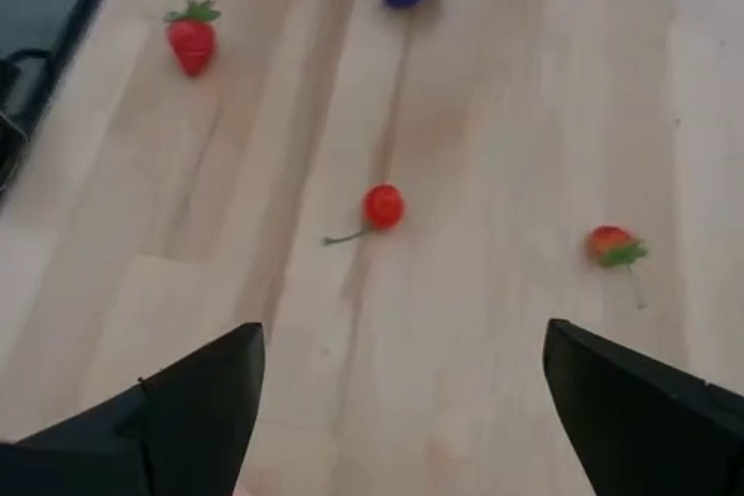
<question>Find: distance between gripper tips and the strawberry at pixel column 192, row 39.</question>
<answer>29.2 cm.</answer>
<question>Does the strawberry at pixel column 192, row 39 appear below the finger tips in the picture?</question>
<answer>No.</answer>
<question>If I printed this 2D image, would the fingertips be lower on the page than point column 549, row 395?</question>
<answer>No.</answer>
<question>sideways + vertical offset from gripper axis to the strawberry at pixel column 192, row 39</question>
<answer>Left 11.9 cm and up 8.0 cm.</answer>
